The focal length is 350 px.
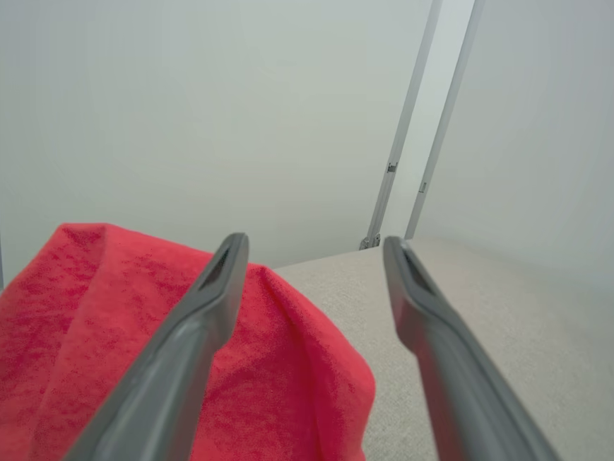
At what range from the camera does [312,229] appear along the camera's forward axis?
1.009m

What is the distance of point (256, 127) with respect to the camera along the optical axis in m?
0.747

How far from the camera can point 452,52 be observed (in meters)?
0.982

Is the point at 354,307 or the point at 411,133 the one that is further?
the point at 411,133

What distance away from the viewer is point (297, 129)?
82.7 centimetres

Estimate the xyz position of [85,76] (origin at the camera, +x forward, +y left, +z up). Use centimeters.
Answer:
(51.2, 32.9, 23.0)

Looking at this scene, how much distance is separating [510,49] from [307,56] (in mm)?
554

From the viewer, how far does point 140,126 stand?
23.39 inches

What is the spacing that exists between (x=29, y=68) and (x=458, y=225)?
38.70 inches

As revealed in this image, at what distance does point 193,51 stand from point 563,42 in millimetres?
839

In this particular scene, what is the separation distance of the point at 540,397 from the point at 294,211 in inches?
26.77

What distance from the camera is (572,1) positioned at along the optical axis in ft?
2.458

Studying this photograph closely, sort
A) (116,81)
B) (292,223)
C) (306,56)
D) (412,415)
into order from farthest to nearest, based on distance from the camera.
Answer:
(292,223) → (306,56) → (116,81) → (412,415)

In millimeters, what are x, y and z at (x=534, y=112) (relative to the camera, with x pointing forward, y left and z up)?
(836, -575, 300)

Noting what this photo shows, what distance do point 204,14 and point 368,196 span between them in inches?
28.14

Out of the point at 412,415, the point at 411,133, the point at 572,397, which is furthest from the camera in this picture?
the point at 411,133

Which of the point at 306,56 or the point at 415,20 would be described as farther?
the point at 415,20

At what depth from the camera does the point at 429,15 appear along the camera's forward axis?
99.0 cm

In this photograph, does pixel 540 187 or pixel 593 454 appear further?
pixel 540 187

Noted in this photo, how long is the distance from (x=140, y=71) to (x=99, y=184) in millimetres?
199

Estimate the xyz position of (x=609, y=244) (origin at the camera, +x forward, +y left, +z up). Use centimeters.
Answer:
(72.9, -67.8, -3.1)

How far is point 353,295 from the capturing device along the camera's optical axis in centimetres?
50.6

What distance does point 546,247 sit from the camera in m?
0.834
